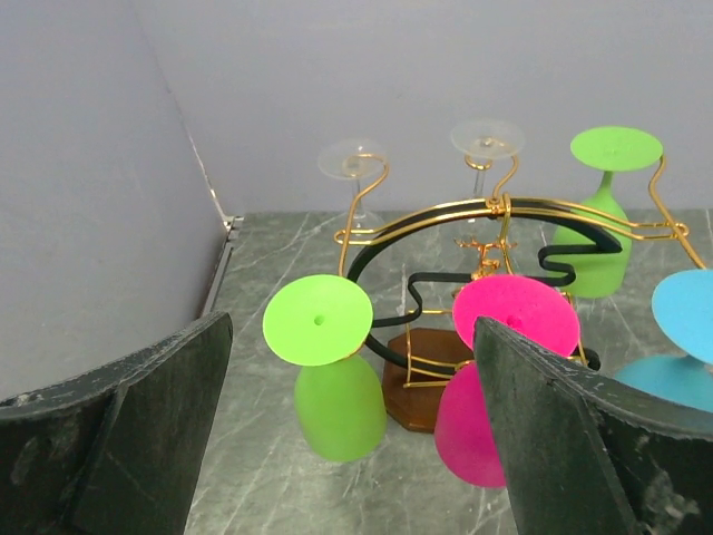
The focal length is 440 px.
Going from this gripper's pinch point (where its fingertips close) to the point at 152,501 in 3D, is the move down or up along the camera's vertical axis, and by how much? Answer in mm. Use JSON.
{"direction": "down", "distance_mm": 31}

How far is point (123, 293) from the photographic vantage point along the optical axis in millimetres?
488

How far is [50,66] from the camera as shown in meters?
0.389

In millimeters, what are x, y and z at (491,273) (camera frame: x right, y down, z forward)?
(121, 3, 385)

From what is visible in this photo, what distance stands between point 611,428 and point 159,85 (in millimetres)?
644

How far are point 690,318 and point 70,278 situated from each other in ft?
1.616

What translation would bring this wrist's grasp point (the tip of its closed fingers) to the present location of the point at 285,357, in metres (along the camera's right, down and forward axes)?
(-0.045, 0.036, 0.128)

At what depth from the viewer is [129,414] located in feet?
0.277

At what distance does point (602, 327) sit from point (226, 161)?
602mm

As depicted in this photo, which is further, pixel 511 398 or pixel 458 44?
pixel 458 44

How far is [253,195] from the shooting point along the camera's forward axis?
29.41 inches

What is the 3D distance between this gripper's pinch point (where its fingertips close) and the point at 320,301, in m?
0.161

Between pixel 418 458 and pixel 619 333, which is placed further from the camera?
pixel 619 333

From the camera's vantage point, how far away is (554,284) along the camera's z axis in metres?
0.381

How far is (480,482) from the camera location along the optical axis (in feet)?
1.142

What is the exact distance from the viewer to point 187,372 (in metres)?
0.113

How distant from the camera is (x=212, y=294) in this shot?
0.674 meters

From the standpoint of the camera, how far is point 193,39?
543 millimetres

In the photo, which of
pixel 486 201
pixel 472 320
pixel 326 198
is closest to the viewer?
pixel 472 320

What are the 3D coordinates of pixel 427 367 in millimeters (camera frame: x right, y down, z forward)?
(86, 116, 522)

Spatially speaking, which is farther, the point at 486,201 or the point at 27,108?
the point at 27,108

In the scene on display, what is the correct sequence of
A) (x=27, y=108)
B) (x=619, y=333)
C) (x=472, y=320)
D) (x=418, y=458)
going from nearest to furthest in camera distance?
(x=472, y=320)
(x=27, y=108)
(x=418, y=458)
(x=619, y=333)

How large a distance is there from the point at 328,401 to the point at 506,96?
18.76 inches

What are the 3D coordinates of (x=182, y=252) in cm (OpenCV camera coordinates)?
(-25.0, -2.6, 62.7)

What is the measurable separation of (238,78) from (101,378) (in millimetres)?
576

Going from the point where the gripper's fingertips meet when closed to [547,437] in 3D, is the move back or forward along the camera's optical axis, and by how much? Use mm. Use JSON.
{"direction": "back", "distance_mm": 58}

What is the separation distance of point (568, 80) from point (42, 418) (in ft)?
2.162
